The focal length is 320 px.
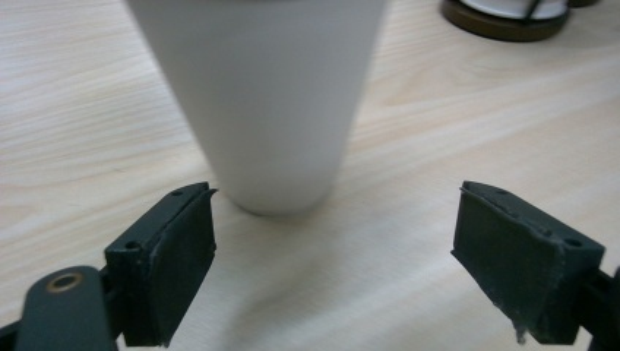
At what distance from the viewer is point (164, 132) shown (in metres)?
0.185

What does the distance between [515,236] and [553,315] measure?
17 mm

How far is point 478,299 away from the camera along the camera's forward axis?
0.406 feet

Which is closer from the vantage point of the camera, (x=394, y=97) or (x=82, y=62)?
(x=394, y=97)

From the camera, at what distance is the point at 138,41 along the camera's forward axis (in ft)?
0.842

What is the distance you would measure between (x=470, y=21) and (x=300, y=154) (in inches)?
9.26

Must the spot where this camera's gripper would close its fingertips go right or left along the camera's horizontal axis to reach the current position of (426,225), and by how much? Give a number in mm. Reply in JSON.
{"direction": "right", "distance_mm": 44}

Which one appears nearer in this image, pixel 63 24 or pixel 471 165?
pixel 471 165

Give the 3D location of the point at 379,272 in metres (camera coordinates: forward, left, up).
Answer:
(0.130, -0.028, -0.040)

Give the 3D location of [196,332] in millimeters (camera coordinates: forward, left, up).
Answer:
(114, 41, -57)

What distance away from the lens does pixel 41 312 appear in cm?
5.3

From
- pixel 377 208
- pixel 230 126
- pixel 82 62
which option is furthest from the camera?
pixel 82 62

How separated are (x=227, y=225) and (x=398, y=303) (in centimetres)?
7.9

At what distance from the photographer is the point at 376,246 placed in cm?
13.8

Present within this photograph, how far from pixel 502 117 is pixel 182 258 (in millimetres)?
201

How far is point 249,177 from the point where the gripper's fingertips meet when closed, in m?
0.037

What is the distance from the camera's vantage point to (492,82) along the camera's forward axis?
222 millimetres

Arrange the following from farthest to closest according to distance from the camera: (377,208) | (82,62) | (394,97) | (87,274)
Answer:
(82,62), (394,97), (377,208), (87,274)

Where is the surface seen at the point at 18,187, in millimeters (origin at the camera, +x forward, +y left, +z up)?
(156, 145, -6)

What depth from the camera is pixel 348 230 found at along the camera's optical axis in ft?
0.471

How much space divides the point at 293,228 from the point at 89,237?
0.089m

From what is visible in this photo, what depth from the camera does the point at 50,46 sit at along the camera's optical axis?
0.250m

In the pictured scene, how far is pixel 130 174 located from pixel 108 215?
25 millimetres

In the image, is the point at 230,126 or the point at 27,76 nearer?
the point at 230,126

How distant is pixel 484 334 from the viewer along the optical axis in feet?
0.378

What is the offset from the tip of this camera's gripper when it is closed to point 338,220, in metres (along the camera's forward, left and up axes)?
(0.033, -0.004, -0.013)

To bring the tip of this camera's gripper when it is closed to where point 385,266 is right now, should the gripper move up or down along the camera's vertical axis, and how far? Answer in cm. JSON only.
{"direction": "down", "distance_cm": 3.1}
